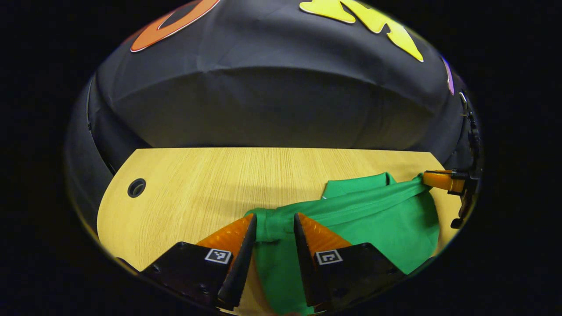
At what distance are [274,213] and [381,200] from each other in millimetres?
162

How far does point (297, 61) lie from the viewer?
15.0cm

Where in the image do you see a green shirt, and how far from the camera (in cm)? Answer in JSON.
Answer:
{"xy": [373, 219], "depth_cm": 14.5}

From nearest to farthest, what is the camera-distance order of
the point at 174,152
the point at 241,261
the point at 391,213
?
the point at 241,261 → the point at 391,213 → the point at 174,152

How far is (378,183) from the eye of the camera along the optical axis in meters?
0.194

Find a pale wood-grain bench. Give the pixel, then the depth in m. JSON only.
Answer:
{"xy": [197, 184], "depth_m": 0.187}

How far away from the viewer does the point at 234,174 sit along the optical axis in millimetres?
211

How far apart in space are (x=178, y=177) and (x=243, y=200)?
131 mm

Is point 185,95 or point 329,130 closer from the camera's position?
point 185,95

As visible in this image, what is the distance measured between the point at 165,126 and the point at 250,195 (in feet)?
0.771

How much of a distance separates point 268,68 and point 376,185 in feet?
0.873

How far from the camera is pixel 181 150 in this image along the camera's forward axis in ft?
0.830

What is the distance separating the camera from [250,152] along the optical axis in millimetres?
258

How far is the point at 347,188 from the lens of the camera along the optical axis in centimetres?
18.9

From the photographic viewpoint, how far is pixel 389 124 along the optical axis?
0.233 m

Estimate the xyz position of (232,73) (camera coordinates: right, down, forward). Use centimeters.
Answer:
(-6.9, -14.4, 15.8)

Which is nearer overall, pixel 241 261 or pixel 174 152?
pixel 241 261

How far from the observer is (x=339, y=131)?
249mm

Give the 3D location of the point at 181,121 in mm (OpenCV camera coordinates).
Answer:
(-184, -85, 207)
